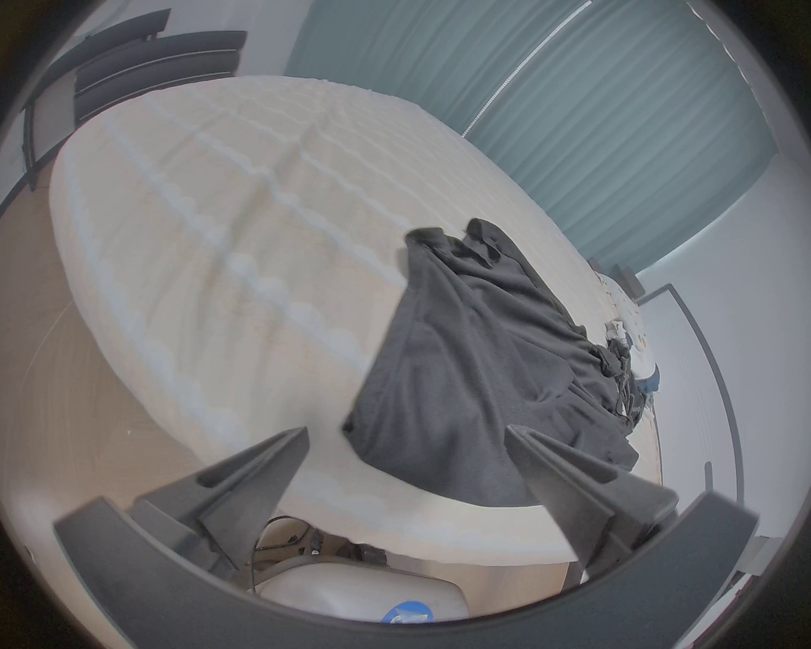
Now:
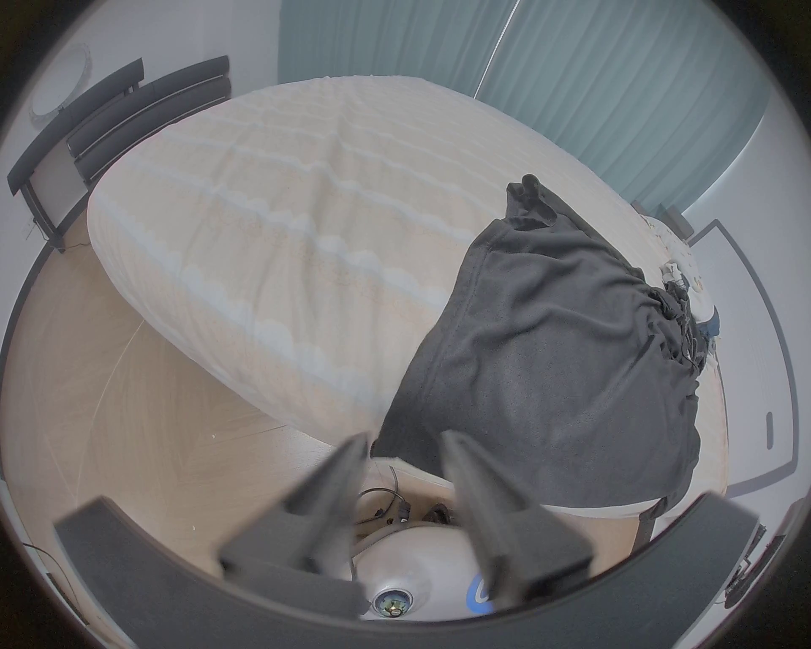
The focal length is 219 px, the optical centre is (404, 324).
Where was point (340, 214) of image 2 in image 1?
[263, 231]
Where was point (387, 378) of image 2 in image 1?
[265, 429]
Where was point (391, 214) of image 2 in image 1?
[320, 240]
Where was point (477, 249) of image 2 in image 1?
[404, 293]
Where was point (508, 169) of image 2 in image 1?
[469, 210]
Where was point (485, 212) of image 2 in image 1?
hidden
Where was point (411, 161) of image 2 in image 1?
[367, 185]
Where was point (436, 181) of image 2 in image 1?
[386, 211]
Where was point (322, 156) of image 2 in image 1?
[273, 161]
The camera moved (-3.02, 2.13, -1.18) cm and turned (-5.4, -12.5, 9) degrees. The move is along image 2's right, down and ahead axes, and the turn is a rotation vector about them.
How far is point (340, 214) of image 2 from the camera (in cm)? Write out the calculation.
Match in image 1: (263, 231)
Lens distortion: too large to triangulate
Depth by eye ≈ 16.0 cm
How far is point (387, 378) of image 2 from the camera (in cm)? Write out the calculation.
Match in image 1: (265, 429)
Lens distortion: too large to triangulate
Depth by eye ≈ 12.1 cm
